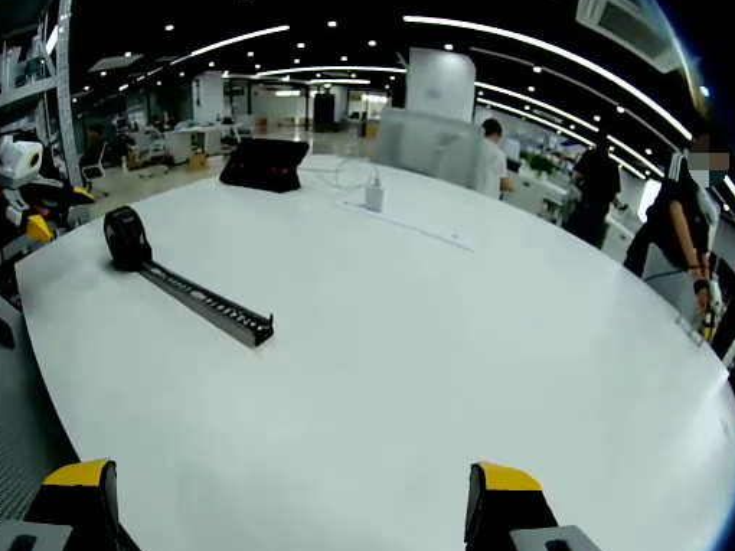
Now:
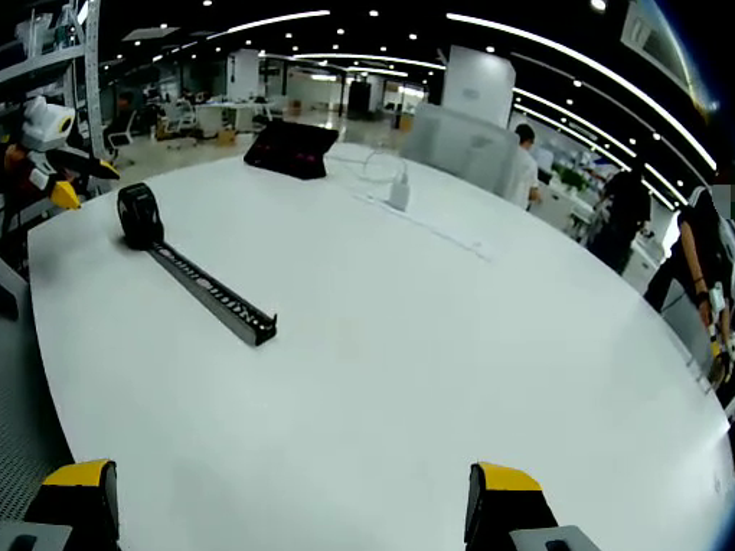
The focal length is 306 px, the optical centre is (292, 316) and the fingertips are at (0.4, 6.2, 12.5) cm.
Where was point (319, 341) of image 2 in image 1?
[314, 337]
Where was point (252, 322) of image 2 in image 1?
[250, 324]
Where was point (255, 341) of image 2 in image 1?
[254, 342]
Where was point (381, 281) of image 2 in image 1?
[366, 278]
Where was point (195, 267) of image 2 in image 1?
[187, 281]
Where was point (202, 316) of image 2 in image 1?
[198, 325]
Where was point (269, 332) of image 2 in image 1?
[267, 332]
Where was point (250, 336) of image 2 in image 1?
[248, 338]
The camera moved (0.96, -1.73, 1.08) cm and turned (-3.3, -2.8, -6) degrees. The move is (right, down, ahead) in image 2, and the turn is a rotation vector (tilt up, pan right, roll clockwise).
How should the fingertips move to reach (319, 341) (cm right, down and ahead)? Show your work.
Same point in image 1: (314, 337)
Lens distortion: small
Without the rotation = (314, 337) rotated by (3.3, 2.8, 6) degrees = (328, 322)
Parallax in y = 322 - 341 = -19 px
Pixels from centre = 322 - 316 = 6 px
Depth = (focal length * move down - pixels from centre * move ahead) / parallax = (306 * (-1.73) - 6 * 1.08) / (-19) = (-529.38 - 6.48) / (-19) = -535.86 / (-19) = 28.2 cm
Right of the camera = (x - centre x) * depth / focal length = (319 - 292) * 28.2 / 306 = 2.5 cm
Down from the camera = (y - centre y) * depth / focal length = (341 - 316) * 28.2 / 306 = 2.3 cm
Offset = (right, down, depth) - fingertips = (2.5, 2.3, 28.2) - (0.4, 6.2, 12.5) = (2.1, -3.9, 15.7) cm
Between the fingers? no
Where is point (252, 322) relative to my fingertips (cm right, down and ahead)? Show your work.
Same point in image 1: (250, 324)
Lens distortion: small
Without the rotation = (250, 324) rotated by (3.3, 2.8, 6) degrees = (265, 303)
Parallax in y = 303 - 322 = -19 px
Pixels from centre = 303 - 316 = -13 px
Depth = (focal length * move down - pixels from centre * move ahead) / parallax = (306 * (-1.73) - (-13) * 1.08) / (-19) = (-529.38 - (-14.04)) / (-19) = -515.34 / (-19) = 27.1 cm
Right of the camera = (x - centre x) * depth / focal length = (252 - 292) * 27.1 / 306 = -3.5 cm
Down from the camera = (y - centre y) * depth / focal length = (322 - 316) * 27.1 / 306 = 0.5 cm
Offset = (right, down, depth) - fingertips = (-3.5, 0.5, 27.1) - (0.4, 6.2, 12.5) = (-3.9, -5.7, 14.6) cm
Between the fingers? no
